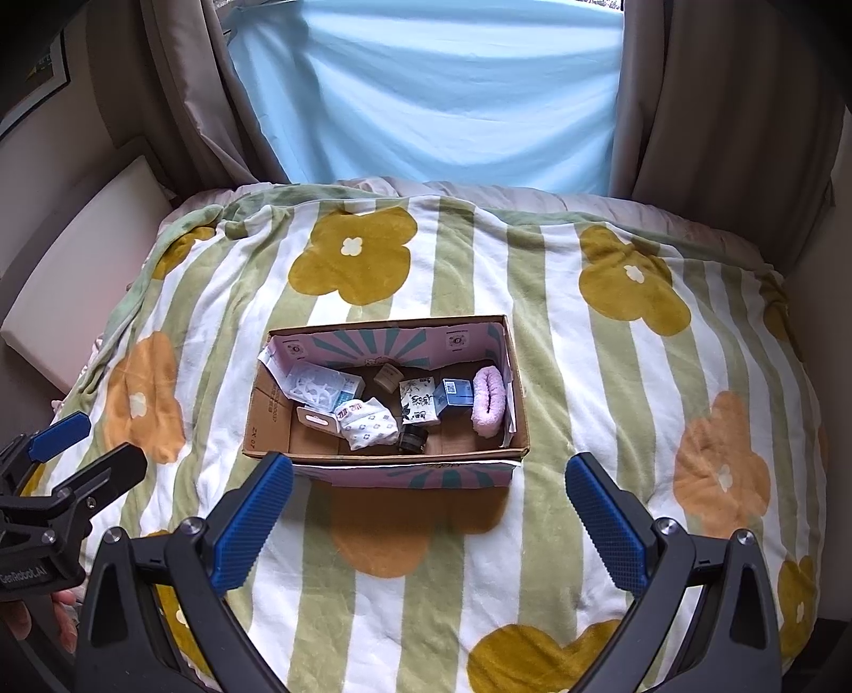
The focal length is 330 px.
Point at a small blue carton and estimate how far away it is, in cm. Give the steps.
Location: (451, 393)
Endpoints: (433, 398), (472, 390)
Apparent span = sqrt((472 - 433)^2 + (398 - 390)^2) = 40 px
Actual span ≈ 5.0 cm
Distance = focal length * actual span / apparent span = 330 * 5.0 / 40 = 41.2 cm
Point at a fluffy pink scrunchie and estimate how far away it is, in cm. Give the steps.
Location: (489, 393)
Endpoints: (487, 437), (490, 366)
Apparent span = sqrt((490 - 487)^2 + (437 - 366)^2) = 71 px
Actual span ≈ 8.8 cm
Distance = focal length * actual span / apparent span = 330 * 8.8 / 71 = 40.9 cm
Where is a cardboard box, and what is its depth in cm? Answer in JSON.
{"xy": [439, 347], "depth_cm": 42.6}
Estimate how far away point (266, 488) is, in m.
0.090
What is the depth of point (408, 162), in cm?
89.2
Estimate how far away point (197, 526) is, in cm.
6.4
